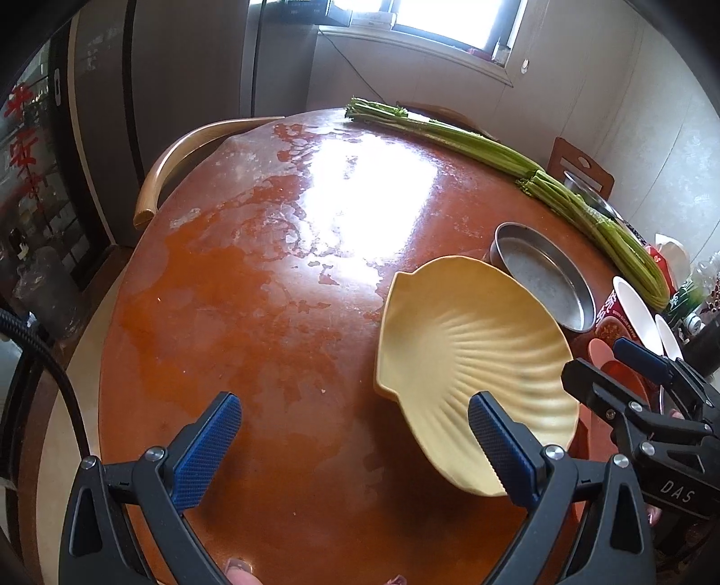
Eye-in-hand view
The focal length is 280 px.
Relative to the camera, the point at (382, 512) sits at a depth of 10.6 centimeters.
The distance from the camera to the point at (550, 375) is 14.9 centimeters.
Taking depth into account, the steel round pan at pixel (540, 279) and the round red-brown table at pixel (270, 315) are 25.7 centimeters apart.
The range from the camera to the steel round pan at pixel (540, 279) is 23.9 centimeters.
Of the round red-brown table at pixel (270, 315) and the point at (146, 398), the more distant from the viewpoint is the round red-brown table at pixel (270, 315).
